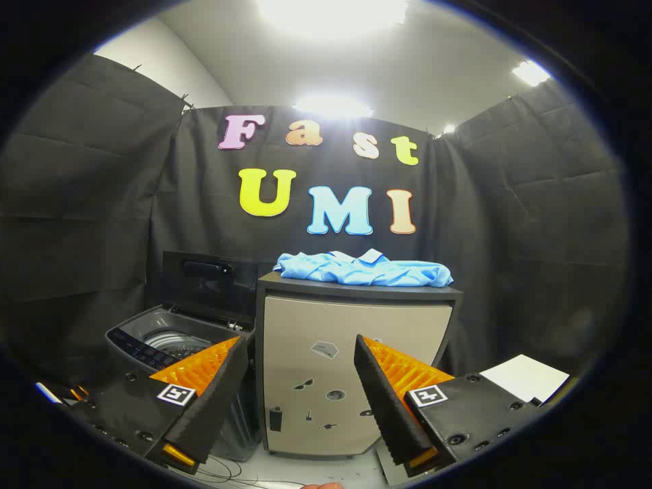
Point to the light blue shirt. (363,269)
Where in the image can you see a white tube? not in the image
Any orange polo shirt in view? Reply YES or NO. NO
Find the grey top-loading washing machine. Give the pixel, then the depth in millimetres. (166,339), 514 millimeters
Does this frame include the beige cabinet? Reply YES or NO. YES
